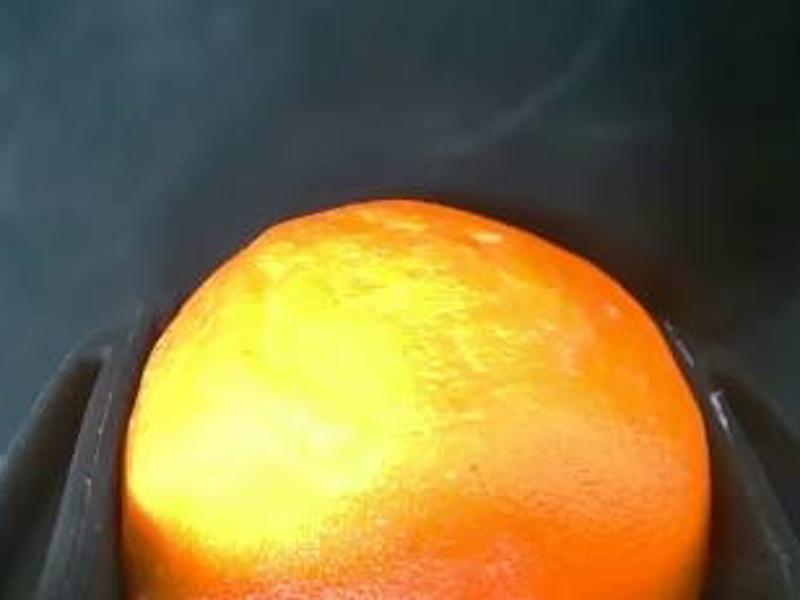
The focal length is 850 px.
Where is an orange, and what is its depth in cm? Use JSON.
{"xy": [419, 497], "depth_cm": 8.8}
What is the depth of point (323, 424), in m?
0.090
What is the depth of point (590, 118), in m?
0.106
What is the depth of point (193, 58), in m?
0.103
